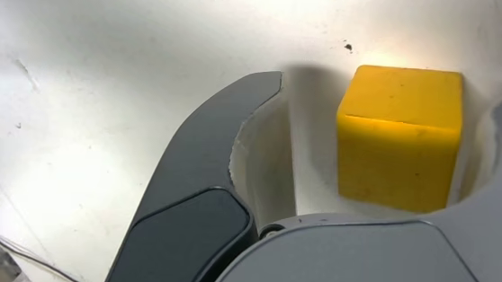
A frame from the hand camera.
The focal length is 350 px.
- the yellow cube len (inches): 2
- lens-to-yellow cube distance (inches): 4
